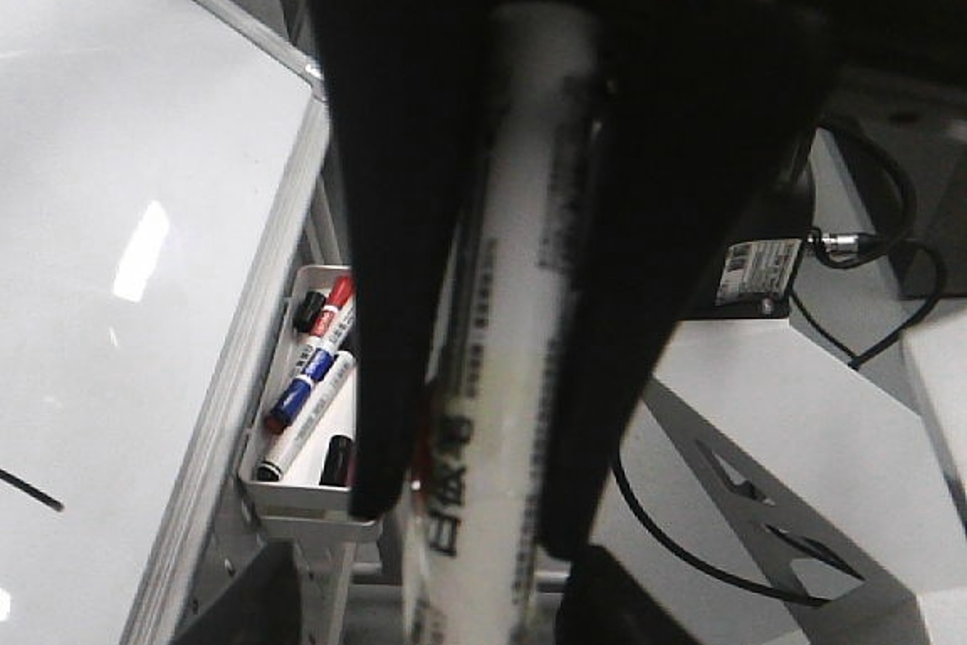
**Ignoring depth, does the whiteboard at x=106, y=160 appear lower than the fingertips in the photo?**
No.

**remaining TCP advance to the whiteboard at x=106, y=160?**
About 30.7 cm, forward only.

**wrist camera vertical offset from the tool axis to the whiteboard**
Just 2.5 cm up.

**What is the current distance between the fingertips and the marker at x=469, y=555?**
Looks like 1.8 cm.

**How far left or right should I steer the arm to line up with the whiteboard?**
It's 14.8 cm left.

